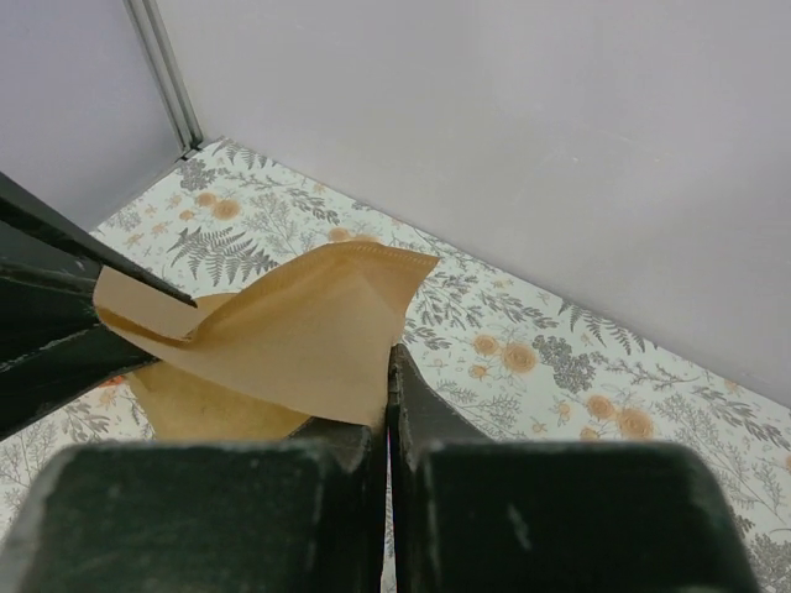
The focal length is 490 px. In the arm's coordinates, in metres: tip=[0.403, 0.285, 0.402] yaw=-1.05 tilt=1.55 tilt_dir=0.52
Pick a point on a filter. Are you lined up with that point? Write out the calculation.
Filter: at (286, 331)
Where the gripper would land if lowered straight down: (373, 567)
Error right in the picture ~ -0.027 m
Error up in the picture ~ -0.005 m (measured in the arm's xy plane; from this camera angle, the point appears above the landing spot)
Picture right, in the arm's axes = (cos(yaw), sin(yaw)) = (cos(-1.05), sin(-1.05)) = (0.498, -0.867)
Picture up, in the arm's axes = (-sin(yaw), cos(yaw)) = (0.867, 0.498)
Move = error right * picture right + error up * picture up = -0.027 * (0.498, -0.867) + (-0.005) * (0.867, 0.498) = (-0.018, 0.021) m
Goal = tip + move = (0.403, 0.285) + (-0.018, 0.021) = (0.385, 0.306) m
Length of the move = sqrt((-0.018)**2 + 0.021**2) = 0.028 m
Lined up (within 0.02 m)? 0.028 >= 0.02, so no
